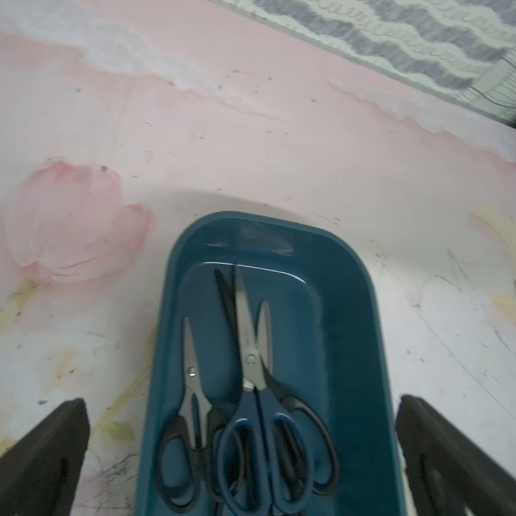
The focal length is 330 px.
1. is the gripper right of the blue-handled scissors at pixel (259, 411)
No
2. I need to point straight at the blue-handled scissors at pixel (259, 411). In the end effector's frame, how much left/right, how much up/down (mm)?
Right: 12 mm, down: 132 mm
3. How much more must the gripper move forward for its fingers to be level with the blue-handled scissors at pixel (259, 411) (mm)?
98 mm
